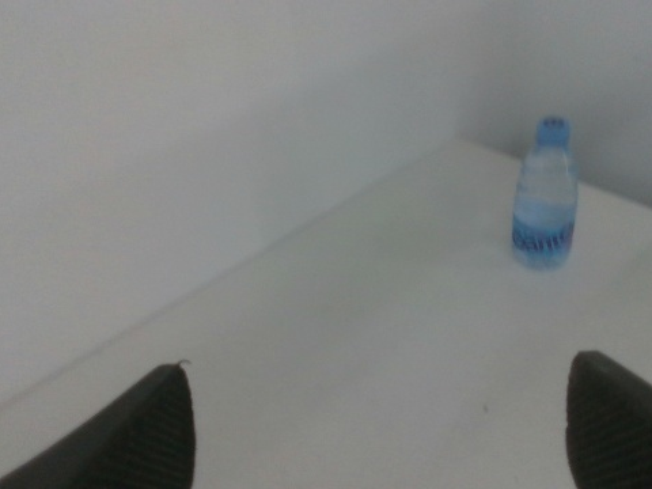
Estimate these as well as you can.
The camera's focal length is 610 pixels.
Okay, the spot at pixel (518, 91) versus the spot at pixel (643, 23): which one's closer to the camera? spot at pixel (643, 23)
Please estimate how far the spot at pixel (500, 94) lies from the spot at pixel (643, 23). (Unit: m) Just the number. 0.244
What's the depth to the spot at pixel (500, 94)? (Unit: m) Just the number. 0.967
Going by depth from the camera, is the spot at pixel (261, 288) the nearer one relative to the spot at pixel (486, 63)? yes
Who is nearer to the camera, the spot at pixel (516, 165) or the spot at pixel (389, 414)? spot at pixel (389, 414)
